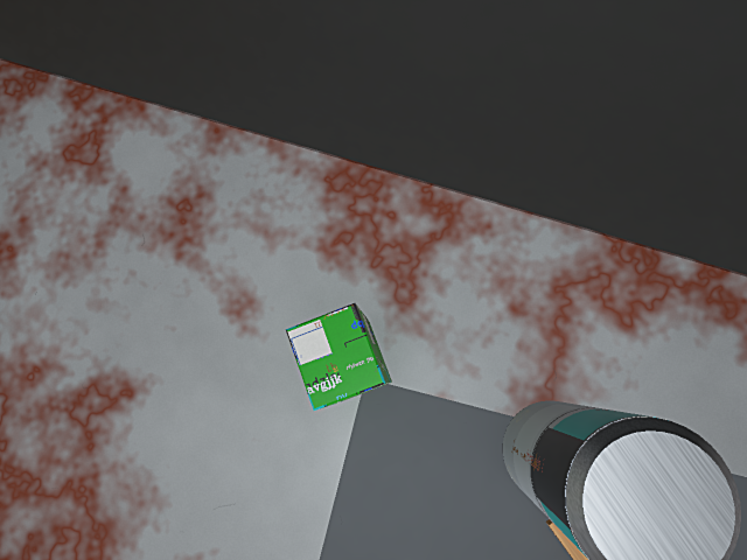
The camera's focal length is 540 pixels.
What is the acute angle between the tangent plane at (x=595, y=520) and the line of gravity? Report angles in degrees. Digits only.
90
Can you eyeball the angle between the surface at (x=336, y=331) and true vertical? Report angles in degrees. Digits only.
90
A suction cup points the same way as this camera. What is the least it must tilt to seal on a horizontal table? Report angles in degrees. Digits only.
11
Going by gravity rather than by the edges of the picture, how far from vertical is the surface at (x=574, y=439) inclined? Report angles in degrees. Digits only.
0
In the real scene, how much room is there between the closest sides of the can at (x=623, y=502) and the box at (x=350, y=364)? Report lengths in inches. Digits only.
2.7
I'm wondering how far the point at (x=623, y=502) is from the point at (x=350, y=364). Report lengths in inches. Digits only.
4.5
